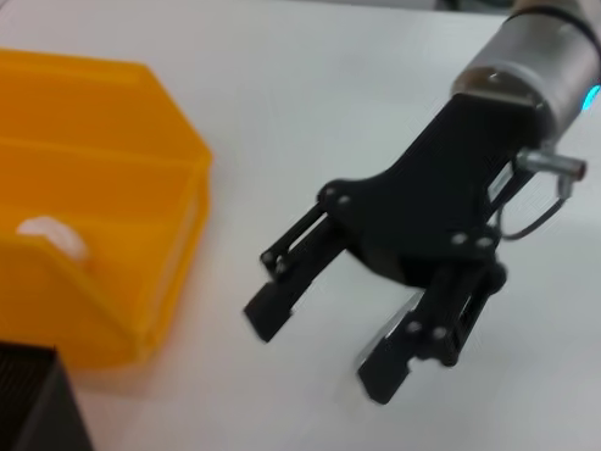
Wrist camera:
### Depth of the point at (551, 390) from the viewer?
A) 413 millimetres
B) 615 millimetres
A)

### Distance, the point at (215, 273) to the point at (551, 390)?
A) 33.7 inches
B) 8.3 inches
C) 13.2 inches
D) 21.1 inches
B)

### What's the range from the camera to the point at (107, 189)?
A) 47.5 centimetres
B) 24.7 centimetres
A)

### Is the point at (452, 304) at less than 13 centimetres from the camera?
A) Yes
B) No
B)

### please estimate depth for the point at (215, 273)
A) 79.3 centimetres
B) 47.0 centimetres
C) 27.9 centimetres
B)

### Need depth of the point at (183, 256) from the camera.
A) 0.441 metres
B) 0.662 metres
A)

